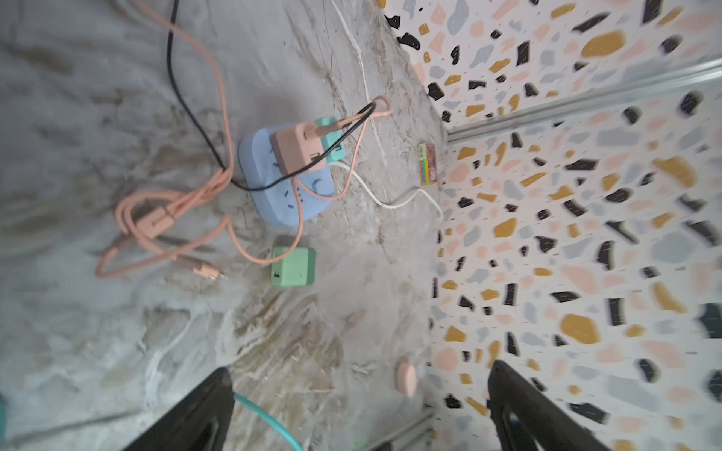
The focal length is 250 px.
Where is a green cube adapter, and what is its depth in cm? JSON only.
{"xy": [291, 271], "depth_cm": 27.7}
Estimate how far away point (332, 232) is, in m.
0.362
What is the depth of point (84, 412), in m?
0.171
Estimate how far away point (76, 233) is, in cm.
16.9
